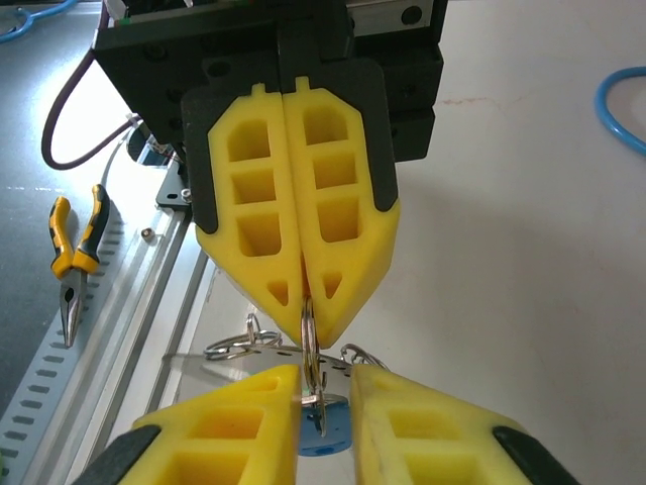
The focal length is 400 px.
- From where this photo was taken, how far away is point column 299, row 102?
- 0.100 meters.
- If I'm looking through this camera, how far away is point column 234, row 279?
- 0.096 meters.
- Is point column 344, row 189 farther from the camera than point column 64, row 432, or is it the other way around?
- Point column 64, row 432.
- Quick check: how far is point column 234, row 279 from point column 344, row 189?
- 0.034 meters.
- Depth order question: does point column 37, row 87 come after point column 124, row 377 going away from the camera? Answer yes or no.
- Yes.
